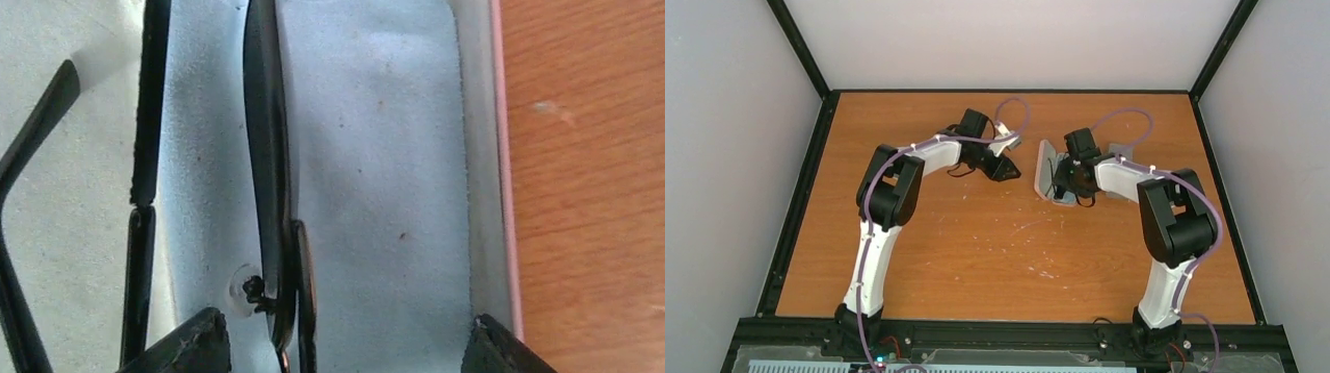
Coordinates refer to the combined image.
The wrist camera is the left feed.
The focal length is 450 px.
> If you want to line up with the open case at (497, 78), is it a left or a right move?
Right.
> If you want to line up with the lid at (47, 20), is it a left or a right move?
Left.
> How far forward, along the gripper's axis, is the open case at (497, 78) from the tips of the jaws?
About 0.026 metres.
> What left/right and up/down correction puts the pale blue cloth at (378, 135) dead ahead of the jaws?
0.006 metres right, 0.034 metres up.
